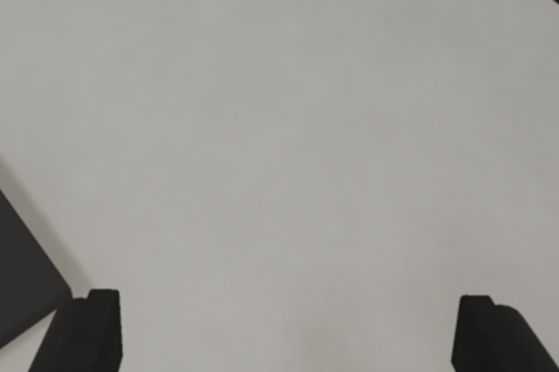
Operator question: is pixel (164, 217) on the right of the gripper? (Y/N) N
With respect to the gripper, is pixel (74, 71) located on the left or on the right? left
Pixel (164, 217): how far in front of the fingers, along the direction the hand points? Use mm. about 247 mm
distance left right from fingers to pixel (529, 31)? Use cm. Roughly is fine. right 21 cm
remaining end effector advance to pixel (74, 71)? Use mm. about 301 mm
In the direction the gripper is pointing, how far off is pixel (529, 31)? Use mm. about 393 mm
